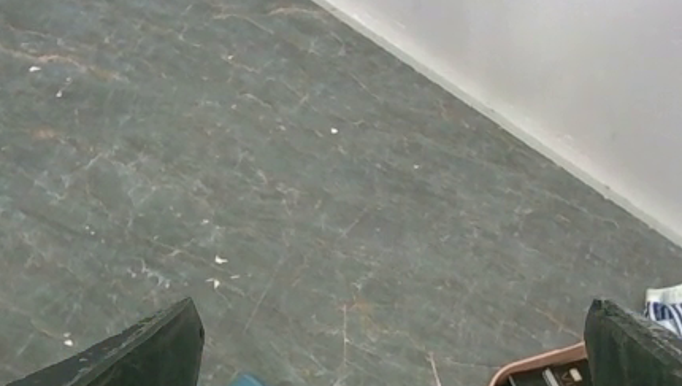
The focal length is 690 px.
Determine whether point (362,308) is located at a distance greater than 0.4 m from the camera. yes
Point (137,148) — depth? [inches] Around 28 in.
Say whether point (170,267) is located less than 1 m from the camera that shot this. yes
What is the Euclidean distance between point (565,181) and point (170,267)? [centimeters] 43 cm or so.
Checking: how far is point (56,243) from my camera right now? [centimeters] That's 63 cm.
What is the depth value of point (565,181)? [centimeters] It's about 75 cm away.
